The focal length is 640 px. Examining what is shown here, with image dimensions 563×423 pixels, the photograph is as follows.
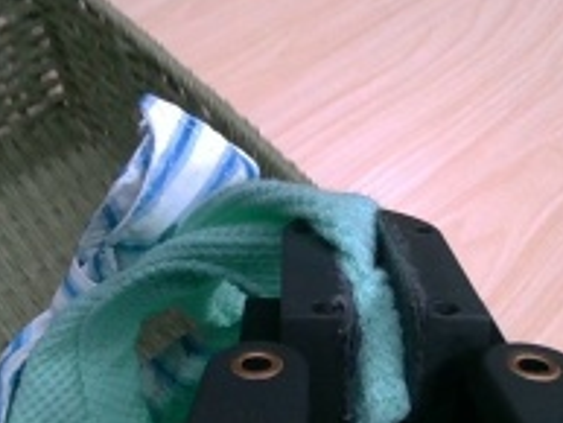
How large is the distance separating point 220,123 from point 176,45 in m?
0.212

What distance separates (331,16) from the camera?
450 millimetres

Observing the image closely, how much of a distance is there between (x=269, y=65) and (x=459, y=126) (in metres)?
0.127

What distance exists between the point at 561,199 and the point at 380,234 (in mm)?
301

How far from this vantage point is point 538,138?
0.396 meters

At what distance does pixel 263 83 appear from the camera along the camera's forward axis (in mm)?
403

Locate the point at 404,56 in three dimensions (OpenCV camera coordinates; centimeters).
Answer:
(8.3, -10.5, 43.0)

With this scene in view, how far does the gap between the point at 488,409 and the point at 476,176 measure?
32.1cm

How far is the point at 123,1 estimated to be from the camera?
17.36 inches

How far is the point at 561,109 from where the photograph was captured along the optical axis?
41.4cm

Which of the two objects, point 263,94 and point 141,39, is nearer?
point 141,39

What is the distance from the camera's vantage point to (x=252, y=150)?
0.711 feet

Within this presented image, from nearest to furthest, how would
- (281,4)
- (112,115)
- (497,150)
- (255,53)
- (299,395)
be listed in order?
(299,395) → (112,115) → (497,150) → (255,53) → (281,4)

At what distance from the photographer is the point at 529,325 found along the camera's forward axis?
1.042 feet

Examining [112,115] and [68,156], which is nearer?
[112,115]

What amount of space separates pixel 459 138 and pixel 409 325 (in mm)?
326

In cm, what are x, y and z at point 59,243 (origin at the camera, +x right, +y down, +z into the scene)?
(-11.1, 1.6, 32.1)

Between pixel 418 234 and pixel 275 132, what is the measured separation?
282 mm

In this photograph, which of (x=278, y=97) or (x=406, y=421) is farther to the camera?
(x=278, y=97)

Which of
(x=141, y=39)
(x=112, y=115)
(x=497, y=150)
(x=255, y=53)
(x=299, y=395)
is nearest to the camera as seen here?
(x=299, y=395)

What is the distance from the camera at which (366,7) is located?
45.9 cm

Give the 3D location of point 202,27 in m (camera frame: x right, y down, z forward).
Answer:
(-0.053, -0.124, 0.431)

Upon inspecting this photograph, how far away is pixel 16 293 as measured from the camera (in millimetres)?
304
